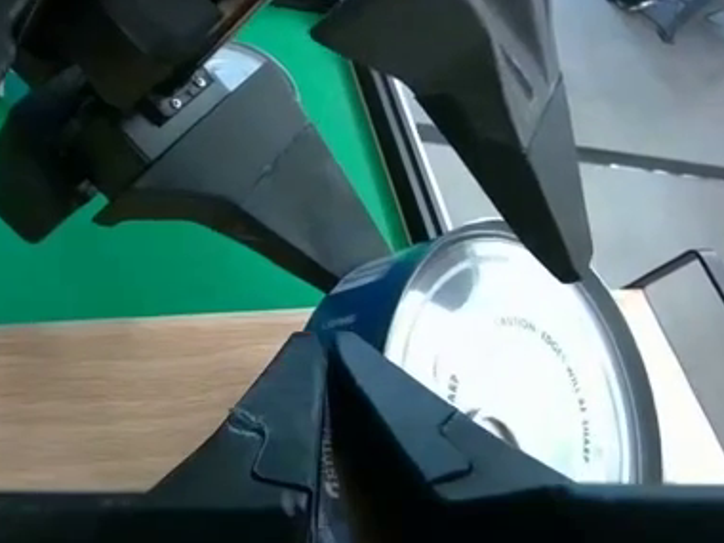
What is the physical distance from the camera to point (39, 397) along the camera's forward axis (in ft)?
0.502

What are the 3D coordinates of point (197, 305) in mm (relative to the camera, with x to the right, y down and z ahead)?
(-94, 19, 344)

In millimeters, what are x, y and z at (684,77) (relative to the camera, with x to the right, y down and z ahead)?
(1392, -849, 2880)

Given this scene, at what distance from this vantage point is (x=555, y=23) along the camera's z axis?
2.605 metres

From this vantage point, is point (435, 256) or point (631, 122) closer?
point (435, 256)

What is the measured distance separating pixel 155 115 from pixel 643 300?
0.229m

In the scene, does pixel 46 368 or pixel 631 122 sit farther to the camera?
pixel 631 122

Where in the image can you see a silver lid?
(528,387)

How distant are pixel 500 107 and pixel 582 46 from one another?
278.8cm

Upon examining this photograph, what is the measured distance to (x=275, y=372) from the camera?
0.087 m

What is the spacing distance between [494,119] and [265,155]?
0.214ft

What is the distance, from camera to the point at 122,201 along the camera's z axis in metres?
0.136

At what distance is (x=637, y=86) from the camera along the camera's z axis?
104.24 inches

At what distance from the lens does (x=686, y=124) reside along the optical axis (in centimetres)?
266.2

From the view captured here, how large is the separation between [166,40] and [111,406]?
3.87 inches

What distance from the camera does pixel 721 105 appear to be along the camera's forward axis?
2892mm

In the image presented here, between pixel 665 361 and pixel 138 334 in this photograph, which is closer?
pixel 138 334

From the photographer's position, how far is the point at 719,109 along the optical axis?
2861 millimetres
